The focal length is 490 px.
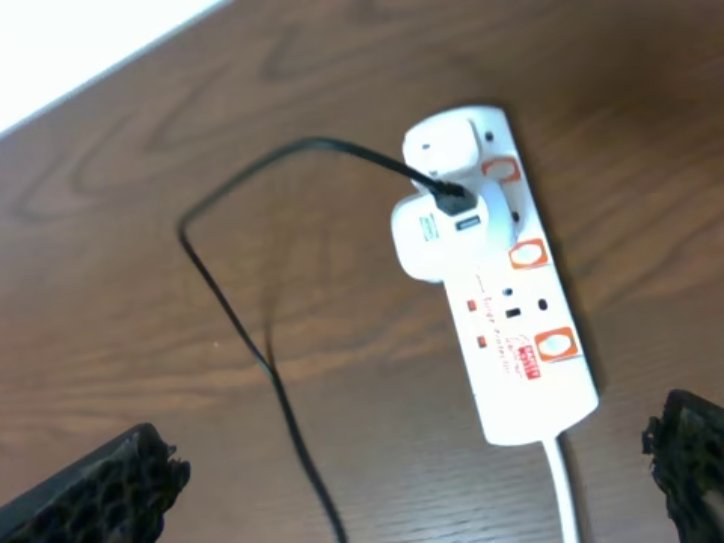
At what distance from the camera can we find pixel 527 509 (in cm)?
28.0

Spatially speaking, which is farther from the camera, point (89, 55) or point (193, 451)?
point (89, 55)

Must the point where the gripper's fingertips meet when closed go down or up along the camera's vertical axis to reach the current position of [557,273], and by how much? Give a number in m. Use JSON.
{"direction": "up", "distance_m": 0.033}

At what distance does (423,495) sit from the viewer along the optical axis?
308 mm

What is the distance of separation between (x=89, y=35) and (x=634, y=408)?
53.8cm

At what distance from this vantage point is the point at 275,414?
364 mm

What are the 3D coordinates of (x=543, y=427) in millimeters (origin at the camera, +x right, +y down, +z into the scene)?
(100, 85, 261)

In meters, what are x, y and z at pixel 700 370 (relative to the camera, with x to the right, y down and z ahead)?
(0.184, 0.054, 0.253)

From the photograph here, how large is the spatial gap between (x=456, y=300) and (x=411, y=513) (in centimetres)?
14.0

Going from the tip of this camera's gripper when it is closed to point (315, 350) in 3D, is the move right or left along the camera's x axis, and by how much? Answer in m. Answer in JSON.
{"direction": "left", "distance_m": 0.038}

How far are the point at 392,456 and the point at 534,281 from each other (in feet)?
0.481

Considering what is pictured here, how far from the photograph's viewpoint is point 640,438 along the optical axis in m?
0.262

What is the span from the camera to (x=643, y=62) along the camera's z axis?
0.285 meters

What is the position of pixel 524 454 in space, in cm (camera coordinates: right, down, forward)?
(9.7, 10.9, 28.5)

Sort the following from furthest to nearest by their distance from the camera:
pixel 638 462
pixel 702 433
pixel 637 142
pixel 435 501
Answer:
1. pixel 435 501
2. pixel 637 142
3. pixel 638 462
4. pixel 702 433

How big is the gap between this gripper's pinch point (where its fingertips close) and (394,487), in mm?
247

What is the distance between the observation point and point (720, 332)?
250 millimetres

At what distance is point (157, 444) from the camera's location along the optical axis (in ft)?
0.310

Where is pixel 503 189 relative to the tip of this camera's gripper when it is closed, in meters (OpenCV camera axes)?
(0.079, -0.084, 0.195)

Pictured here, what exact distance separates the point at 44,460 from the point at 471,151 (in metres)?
0.466

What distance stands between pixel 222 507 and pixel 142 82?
1.272ft

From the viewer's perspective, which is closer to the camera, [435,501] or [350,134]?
[435,501]

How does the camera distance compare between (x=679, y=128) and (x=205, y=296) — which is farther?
(x=205, y=296)

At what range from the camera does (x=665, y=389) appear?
0.849ft

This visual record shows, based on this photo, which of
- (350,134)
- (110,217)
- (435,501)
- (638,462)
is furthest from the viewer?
(110,217)

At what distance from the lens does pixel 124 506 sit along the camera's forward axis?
82mm

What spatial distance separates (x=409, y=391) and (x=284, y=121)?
0.766 ft
